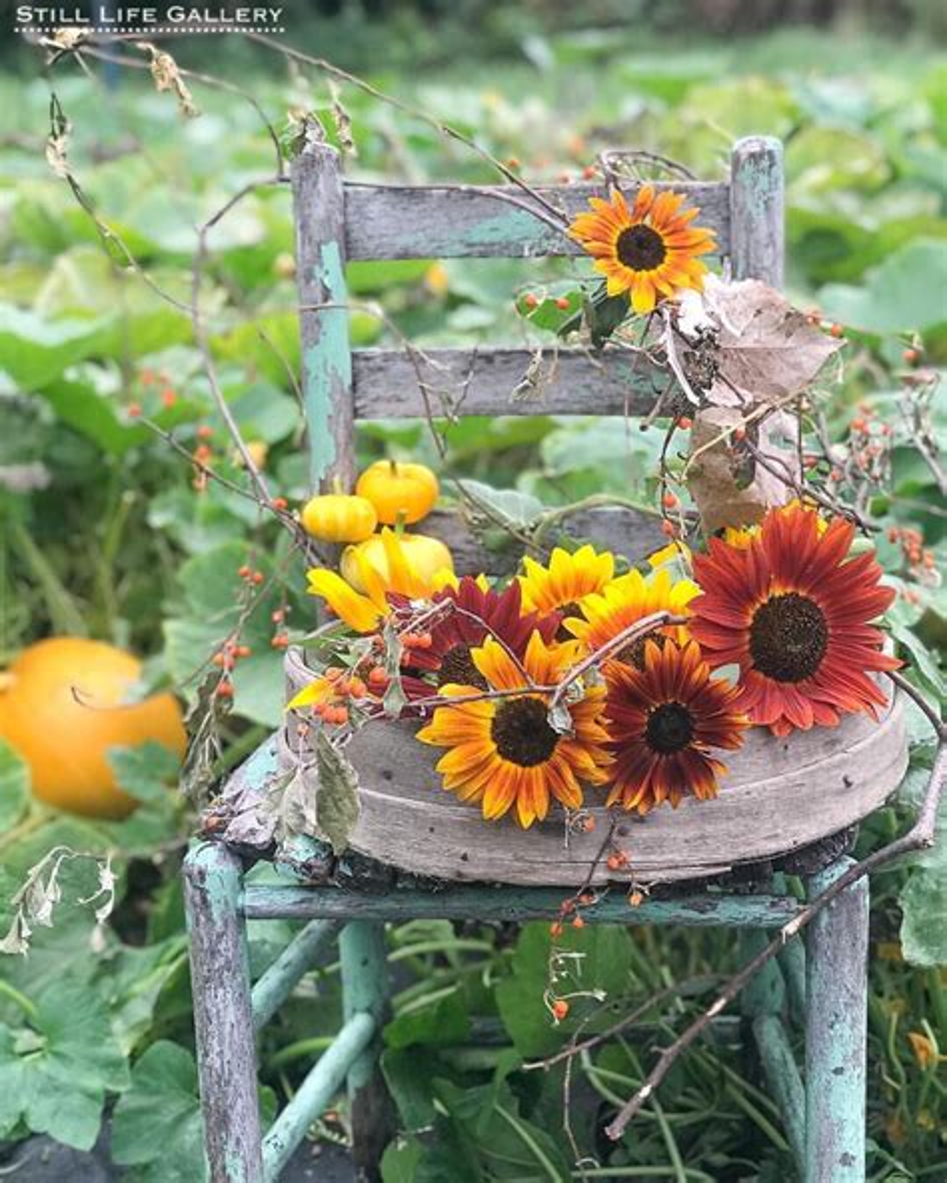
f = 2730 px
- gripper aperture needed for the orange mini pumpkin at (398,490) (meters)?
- 0.05 metres
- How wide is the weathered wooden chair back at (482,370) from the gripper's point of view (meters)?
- 0.33 metres
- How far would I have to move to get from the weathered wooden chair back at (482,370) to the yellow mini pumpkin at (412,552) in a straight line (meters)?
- 0.17 metres
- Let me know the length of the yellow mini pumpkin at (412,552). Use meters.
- 0.07 metres
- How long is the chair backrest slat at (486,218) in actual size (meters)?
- 0.26 metres
